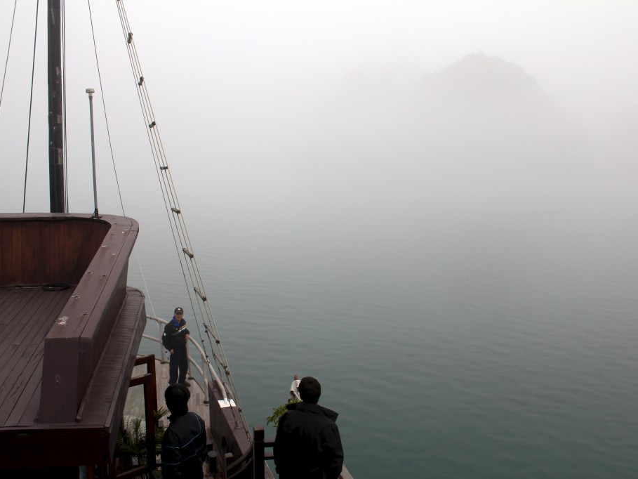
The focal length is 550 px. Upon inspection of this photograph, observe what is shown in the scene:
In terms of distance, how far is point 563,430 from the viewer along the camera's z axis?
57.3 ft

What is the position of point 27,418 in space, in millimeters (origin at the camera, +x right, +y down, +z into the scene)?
(-2091, 1280, 3883)

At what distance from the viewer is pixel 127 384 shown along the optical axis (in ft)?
15.6

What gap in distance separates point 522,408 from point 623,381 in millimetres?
5460

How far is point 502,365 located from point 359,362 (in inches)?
240

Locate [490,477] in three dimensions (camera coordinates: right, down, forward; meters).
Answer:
(4.56, 6.35, 14.58)

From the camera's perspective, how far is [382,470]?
14980 millimetres

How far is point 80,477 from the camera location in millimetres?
4505

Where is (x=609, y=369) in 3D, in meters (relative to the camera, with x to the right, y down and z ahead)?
(12.16, 5.45, 22.96)

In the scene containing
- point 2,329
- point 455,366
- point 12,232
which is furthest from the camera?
point 455,366

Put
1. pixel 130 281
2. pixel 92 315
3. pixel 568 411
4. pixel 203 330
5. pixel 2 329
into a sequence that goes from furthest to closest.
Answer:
1. pixel 130 281
2. pixel 203 330
3. pixel 568 411
4. pixel 2 329
5. pixel 92 315

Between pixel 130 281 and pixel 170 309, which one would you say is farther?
pixel 130 281

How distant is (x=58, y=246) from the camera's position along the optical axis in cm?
788

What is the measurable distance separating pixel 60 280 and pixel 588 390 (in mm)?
19881

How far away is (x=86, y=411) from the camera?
3.86 m

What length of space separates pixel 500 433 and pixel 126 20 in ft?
52.0

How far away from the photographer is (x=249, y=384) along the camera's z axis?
2049cm

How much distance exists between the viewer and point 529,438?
665 inches

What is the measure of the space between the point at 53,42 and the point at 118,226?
5.40m

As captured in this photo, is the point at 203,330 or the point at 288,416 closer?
the point at 288,416

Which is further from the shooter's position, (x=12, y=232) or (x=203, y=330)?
(x=203, y=330)

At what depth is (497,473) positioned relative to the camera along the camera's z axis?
1488cm

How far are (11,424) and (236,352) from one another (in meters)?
20.5
